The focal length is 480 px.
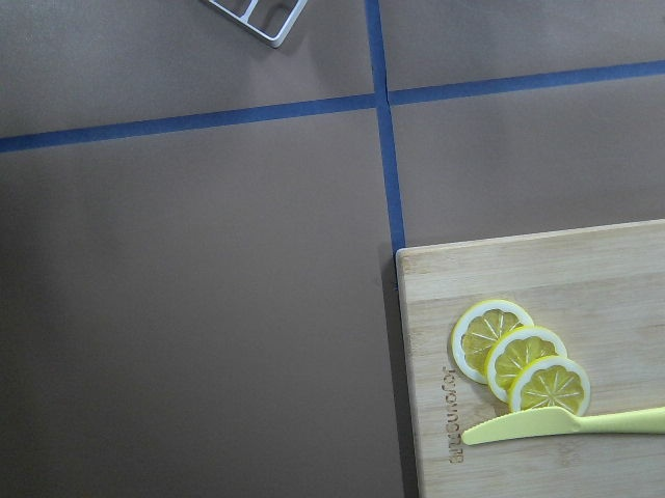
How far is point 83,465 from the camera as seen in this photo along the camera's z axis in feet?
1.166

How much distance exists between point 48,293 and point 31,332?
32 millimetres

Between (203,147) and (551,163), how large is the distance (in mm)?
251

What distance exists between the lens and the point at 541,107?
1.140 ft

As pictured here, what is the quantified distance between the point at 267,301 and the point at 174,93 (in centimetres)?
16.2

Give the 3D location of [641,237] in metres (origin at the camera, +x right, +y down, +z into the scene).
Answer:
(0.217, -0.010, 0.340)

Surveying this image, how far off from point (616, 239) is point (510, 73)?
0.458 feet

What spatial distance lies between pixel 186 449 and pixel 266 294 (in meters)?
0.130

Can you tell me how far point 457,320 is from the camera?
34.1 centimetres

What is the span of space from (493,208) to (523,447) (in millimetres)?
175

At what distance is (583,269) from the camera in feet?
1.117

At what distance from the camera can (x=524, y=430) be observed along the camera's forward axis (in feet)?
1.117

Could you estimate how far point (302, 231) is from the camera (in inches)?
13.77

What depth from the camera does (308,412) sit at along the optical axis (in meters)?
0.357

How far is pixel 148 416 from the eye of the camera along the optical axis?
1.164 ft

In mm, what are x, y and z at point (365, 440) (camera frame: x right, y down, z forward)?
(24, 140, 359)

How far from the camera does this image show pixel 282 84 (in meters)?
0.343

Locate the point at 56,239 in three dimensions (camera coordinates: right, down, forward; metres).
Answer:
(-0.198, -0.009, 0.347)
